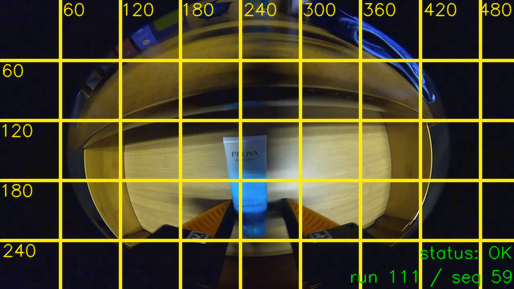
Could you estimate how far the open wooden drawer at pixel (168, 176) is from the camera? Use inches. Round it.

about 6 inches

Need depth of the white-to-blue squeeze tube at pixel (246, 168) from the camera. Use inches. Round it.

about 4 inches

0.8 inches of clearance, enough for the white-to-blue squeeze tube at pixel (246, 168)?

nope

